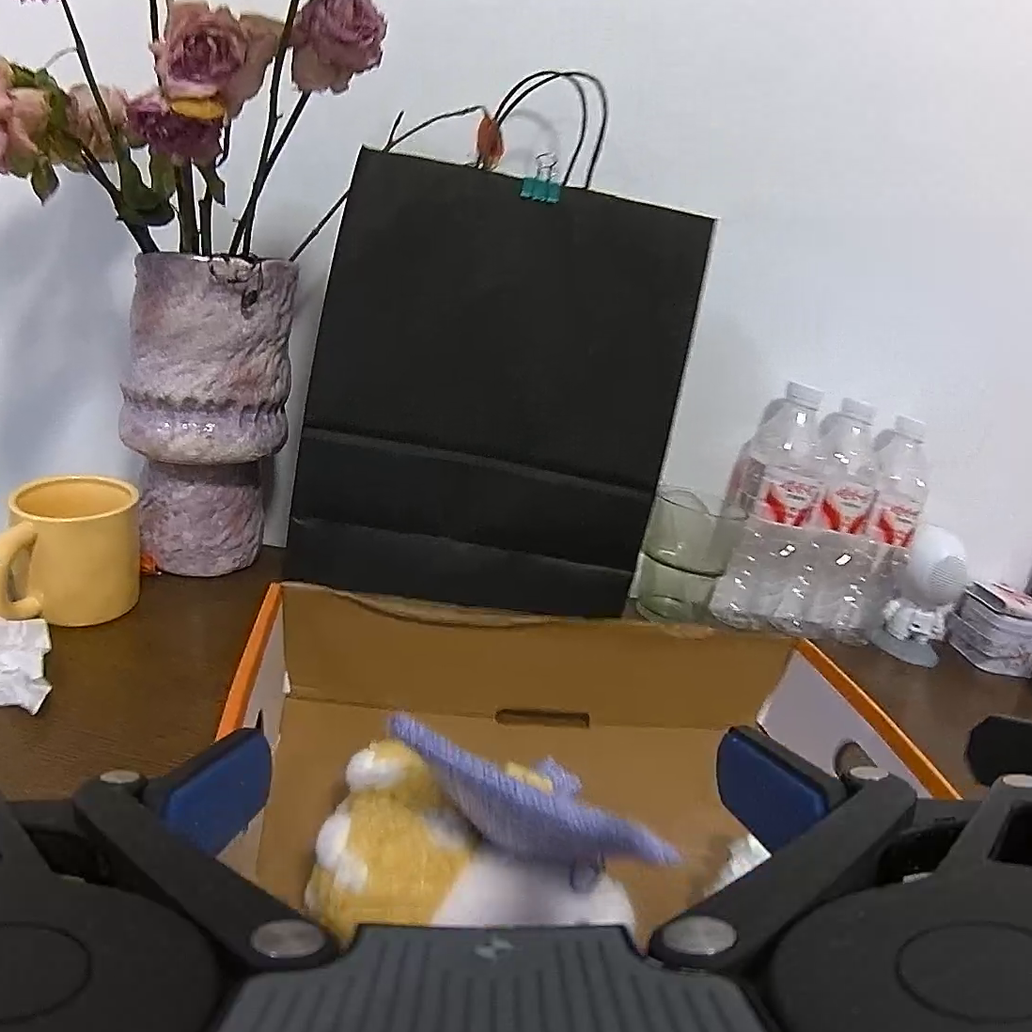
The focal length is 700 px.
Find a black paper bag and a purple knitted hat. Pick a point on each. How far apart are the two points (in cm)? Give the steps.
Black paper bag: pixel (500, 383), depth ≈ 46.6 cm
Purple knitted hat: pixel (518, 810), depth ≈ 19.9 cm
Offset across the image ≈ 19.4 cm
Depth offset = 46.6 - 19.9 = 26.7 cm
Distance = √(offset across the image² + depth offset²) = √(19.4² + 26.7²) = 33.0 cm
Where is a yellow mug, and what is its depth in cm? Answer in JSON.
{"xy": [72, 553], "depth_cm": 38.4}
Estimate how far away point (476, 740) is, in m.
0.39
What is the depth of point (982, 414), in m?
0.60
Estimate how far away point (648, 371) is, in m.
0.46
